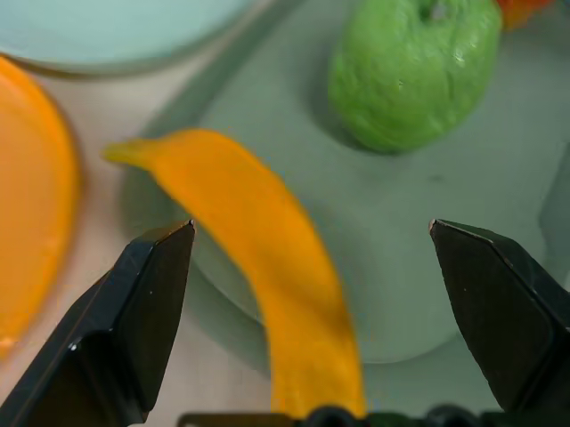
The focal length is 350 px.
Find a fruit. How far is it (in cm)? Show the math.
Location: (414, 60)
Endpoints: (329, 75), (490, 75)
Apparent size = 490 - 329 = 161 px
Real size ≈ 6.3 cm
Depth = focal length · real size / apparent size = 350 · 6.3 / 161 = 13.7 cm
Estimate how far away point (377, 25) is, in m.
0.131
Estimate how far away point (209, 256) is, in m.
0.157
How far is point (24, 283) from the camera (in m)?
0.146
